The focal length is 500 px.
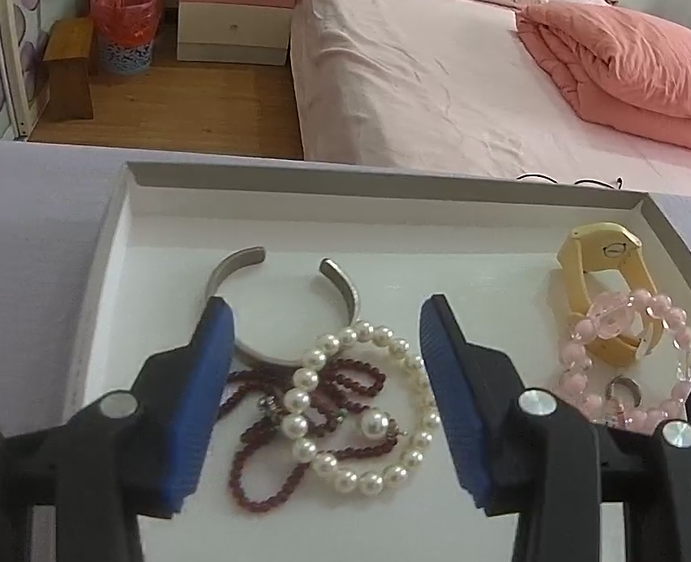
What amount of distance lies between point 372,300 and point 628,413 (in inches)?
5.44

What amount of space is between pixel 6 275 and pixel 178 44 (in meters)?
1.740

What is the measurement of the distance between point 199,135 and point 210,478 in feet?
4.697

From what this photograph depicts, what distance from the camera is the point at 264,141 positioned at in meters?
1.485

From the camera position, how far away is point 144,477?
0.227 ft

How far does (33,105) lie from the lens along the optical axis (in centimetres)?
129.2

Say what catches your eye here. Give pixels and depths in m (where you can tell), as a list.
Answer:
- stiff silver cuff (249,309): 0.220 m
- pearl bracelet (371,413)

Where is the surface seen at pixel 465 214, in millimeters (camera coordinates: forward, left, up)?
(274, -68, 36)

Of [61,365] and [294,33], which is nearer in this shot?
[61,365]

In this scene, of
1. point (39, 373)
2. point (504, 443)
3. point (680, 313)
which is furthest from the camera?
point (680, 313)

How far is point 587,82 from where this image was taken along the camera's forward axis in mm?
1080

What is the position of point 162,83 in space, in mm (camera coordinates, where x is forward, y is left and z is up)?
(1582, 653, 683)

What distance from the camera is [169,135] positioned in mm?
1420

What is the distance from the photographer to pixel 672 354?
0.247m

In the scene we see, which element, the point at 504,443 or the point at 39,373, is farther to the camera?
the point at 39,373

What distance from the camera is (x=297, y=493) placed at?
0.569ft

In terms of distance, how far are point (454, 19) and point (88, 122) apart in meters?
1.206

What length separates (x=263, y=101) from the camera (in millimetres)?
1615
